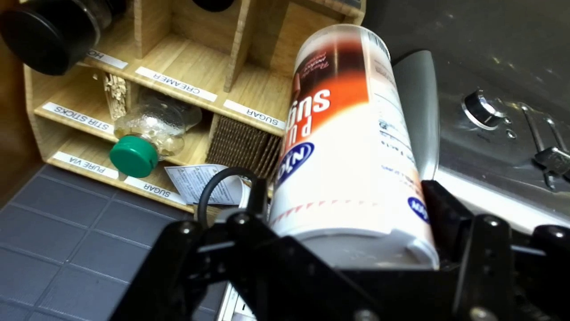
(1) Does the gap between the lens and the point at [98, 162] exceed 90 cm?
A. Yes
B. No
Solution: B
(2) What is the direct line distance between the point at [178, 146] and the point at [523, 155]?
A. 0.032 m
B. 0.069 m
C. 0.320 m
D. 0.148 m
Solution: C
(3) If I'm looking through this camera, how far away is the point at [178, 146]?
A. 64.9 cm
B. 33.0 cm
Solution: B
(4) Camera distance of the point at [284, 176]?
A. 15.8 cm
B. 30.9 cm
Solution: A
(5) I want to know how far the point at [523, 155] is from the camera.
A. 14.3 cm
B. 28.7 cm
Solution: B
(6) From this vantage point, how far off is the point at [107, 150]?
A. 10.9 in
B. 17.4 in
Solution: B
